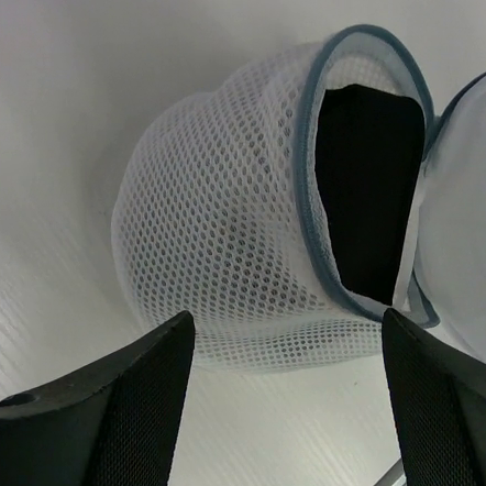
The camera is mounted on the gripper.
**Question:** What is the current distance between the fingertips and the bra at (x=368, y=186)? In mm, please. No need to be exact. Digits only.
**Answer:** 89

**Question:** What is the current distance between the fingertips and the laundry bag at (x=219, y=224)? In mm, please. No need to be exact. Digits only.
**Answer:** 41

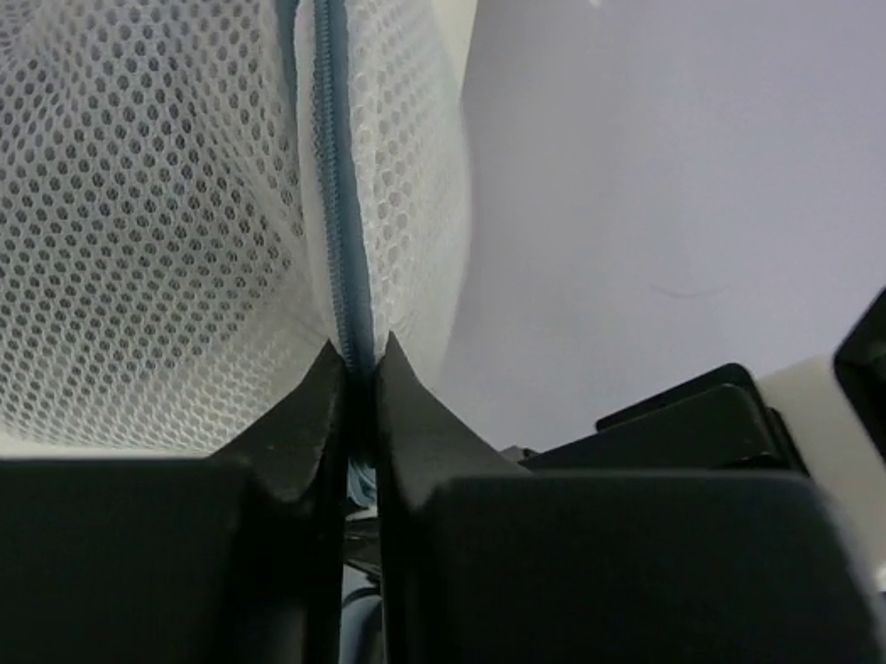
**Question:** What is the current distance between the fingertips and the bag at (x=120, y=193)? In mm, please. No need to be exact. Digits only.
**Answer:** 60

